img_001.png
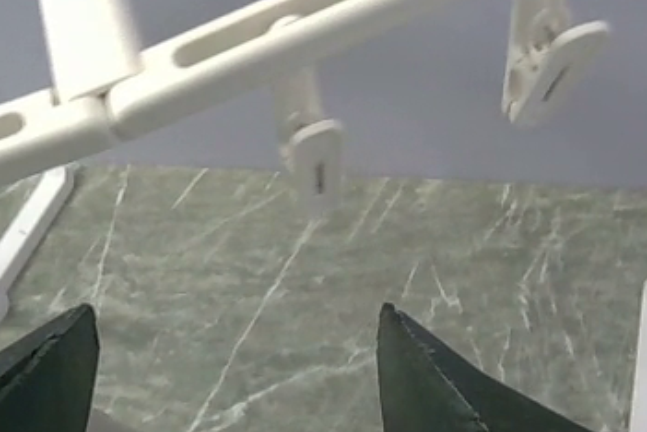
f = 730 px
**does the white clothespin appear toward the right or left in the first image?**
right

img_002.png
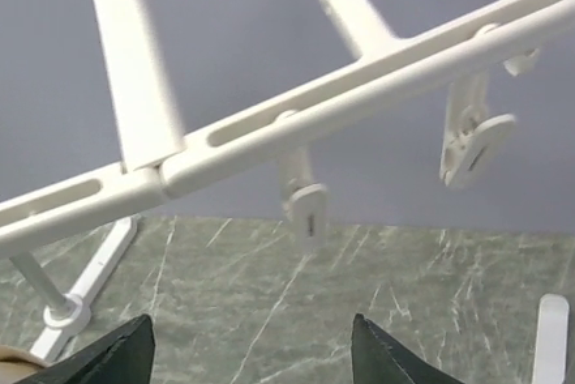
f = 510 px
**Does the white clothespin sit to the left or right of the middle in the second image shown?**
right

